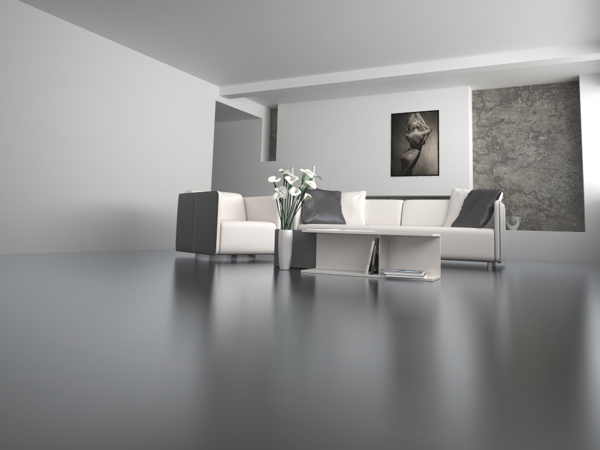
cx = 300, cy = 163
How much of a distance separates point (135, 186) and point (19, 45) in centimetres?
211

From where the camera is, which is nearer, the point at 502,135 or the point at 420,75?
the point at 420,75

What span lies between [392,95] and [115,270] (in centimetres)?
571

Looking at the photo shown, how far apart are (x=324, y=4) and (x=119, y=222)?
353cm

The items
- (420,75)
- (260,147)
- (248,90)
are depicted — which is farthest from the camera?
(260,147)

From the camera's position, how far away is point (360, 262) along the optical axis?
3951mm

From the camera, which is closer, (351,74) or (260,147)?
(351,74)

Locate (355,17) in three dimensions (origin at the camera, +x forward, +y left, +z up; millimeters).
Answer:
(5329, -572, 1500)

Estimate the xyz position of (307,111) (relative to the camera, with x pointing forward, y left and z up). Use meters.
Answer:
(8.85, -0.14, 0.88)

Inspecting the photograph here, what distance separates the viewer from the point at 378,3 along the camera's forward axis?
196 inches

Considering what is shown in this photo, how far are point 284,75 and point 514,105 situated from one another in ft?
11.2

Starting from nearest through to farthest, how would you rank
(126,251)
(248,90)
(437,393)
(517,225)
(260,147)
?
(437,393) < (126,251) < (517,225) < (248,90) < (260,147)

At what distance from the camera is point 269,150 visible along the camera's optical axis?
371 inches

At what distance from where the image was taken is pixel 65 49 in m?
5.62

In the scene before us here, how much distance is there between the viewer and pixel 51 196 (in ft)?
17.7

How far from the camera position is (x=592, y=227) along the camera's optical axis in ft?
22.0

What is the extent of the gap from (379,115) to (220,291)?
6072 millimetres

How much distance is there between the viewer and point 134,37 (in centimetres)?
607

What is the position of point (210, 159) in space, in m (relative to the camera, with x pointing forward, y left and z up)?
(7.87, 1.36, 0.06)

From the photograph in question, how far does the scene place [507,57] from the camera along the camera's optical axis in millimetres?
6189

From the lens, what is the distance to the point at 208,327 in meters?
1.66

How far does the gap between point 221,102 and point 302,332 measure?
683cm

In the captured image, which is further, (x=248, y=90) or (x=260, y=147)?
(x=260, y=147)
